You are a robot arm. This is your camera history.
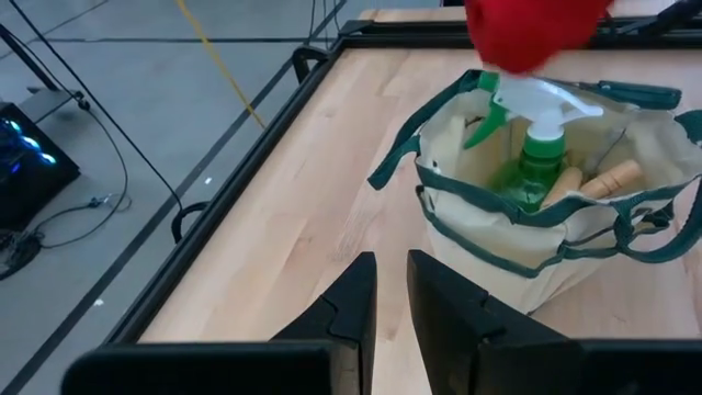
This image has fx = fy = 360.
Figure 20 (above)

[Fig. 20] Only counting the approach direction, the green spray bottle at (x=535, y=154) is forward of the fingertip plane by 19.6 centimetres.
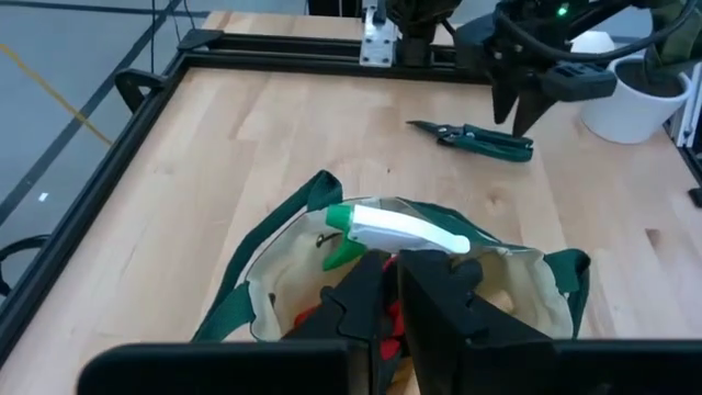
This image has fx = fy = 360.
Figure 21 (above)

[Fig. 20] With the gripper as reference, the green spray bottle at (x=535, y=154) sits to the right.
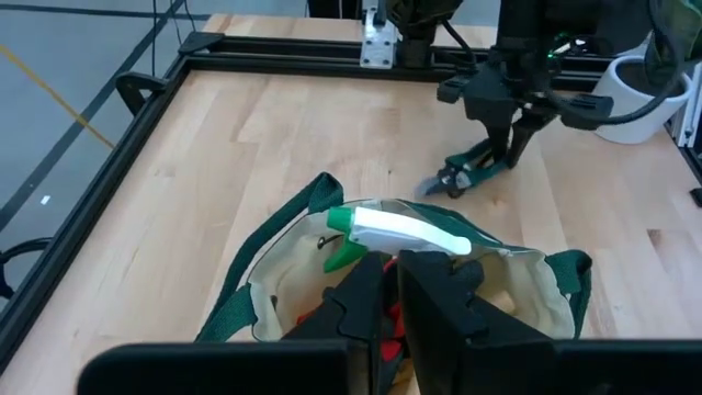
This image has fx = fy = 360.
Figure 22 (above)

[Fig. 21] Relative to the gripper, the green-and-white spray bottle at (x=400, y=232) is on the right.
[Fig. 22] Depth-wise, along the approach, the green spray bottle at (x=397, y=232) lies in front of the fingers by 9.9 centimetres.
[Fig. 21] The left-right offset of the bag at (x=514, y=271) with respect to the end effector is 9.7 centimetres right.
